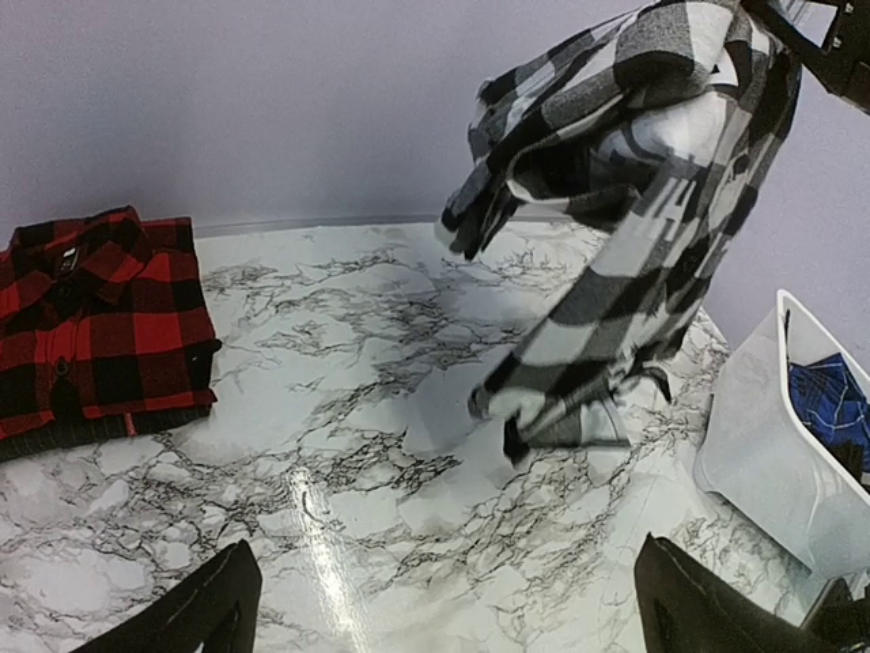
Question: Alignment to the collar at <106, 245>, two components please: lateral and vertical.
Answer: left: 11.6 inches; up: 1.0 inches

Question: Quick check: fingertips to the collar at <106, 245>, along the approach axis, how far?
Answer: 10.2 inches

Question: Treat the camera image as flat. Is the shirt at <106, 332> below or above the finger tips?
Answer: above

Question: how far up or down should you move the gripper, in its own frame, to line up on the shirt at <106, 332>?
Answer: down: 1.2 inches

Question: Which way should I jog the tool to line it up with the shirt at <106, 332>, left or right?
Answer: left

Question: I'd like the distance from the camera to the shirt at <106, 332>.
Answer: 11.3 inches

